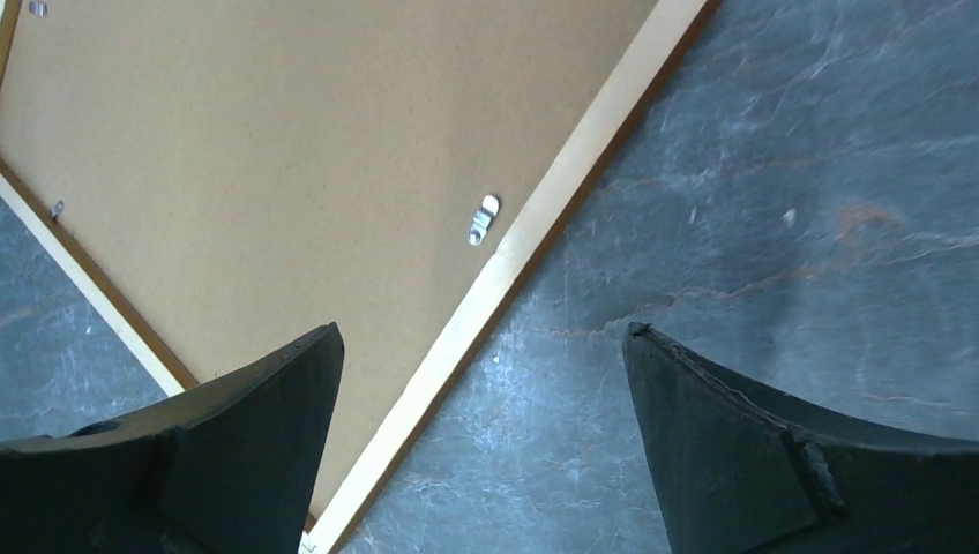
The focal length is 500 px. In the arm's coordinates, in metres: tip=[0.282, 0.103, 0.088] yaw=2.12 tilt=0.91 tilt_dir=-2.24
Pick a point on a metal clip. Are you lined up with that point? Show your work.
Metal clip: pixel (487, 210)
Going straight down, the gripper lands at: (555, 308)
Error right in the picture ≈ -0.031 m
Error up in the picture ≈ 0.043 m
Picture right, in the arm's axes = (cos(yaw), sin(yaw)) = (cos(2.12), sin(2.12)) = (-0.522, 0.853)
Picture up, in the arm's axes = (-sin(yaw), cos(yaw)) = (-0.853, -0.522)
Move = error right × picture right + error up × picture up = -0.031 × (-0.522, 0.853) + 0.043 × (-0.853, -0.522) = (-0.020, -0.049) m
New position = tip + move = (0.282, 0.103) + (-0.020, -0.049) = (0.262, 0.054) m
Length of the move = √((-0.020)² + (-0.049)²) = 0.053 m
Lined up (within 0.02 m)? 0.053 ≥ 0.02, so no
